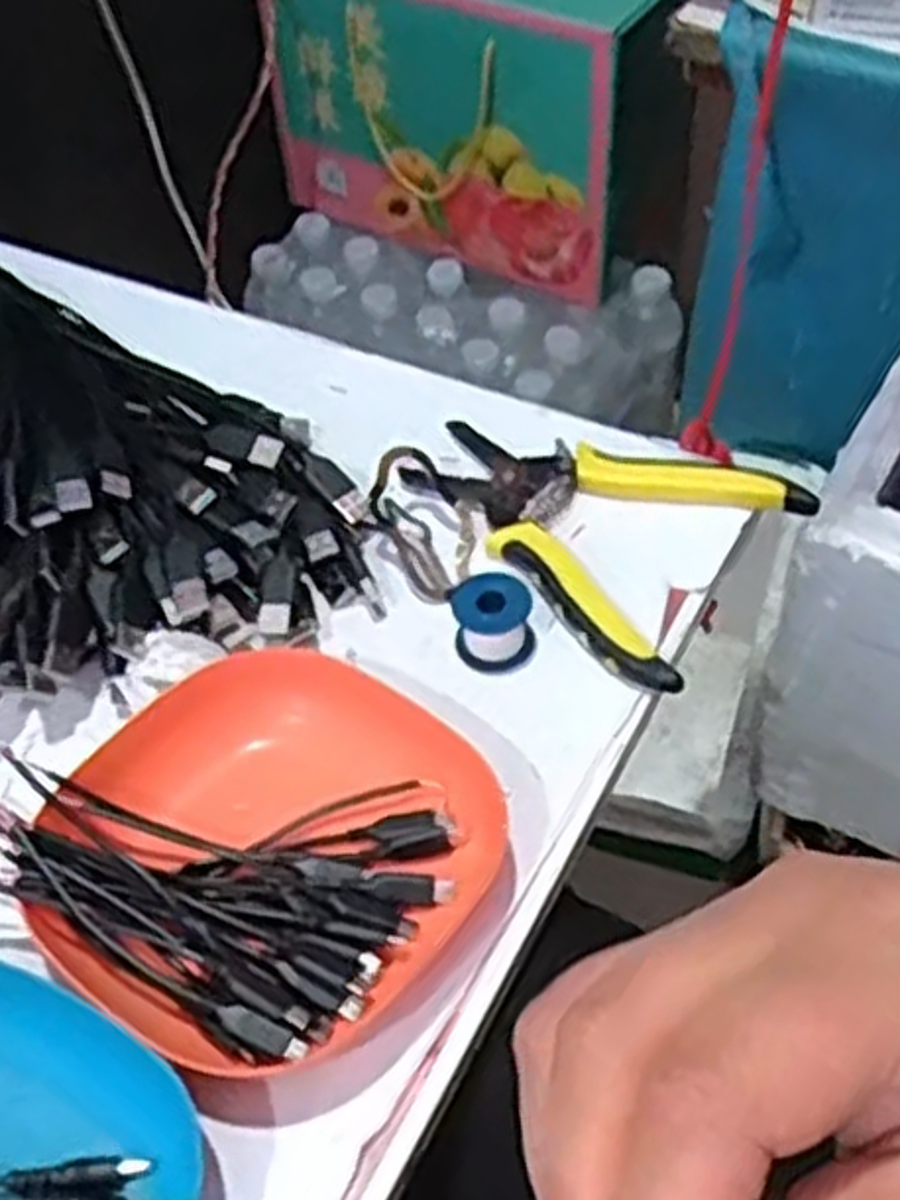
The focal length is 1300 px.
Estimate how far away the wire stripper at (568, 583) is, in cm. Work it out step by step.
Edge pixels: (396, 460), (683, 679)
Actual size ≈ 14.9 cm
Size in pixels = sqrt((683 - 396)^2 + (679 - 460)^2) = 361 px
Depth = focal length * actual size / size in pixels = 1300 * 14.9 / 361 = 53.7 cm
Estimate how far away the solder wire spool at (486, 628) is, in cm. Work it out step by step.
Edge pixels: (492, 571), (492, 673)
Actual size ≈ 3.9 cm
Size in pixels = 673 - 571 = 102 px
Depth = focal length * actual size / size in pixels = 1300 * 3.9 / 102 = 49.7 cm
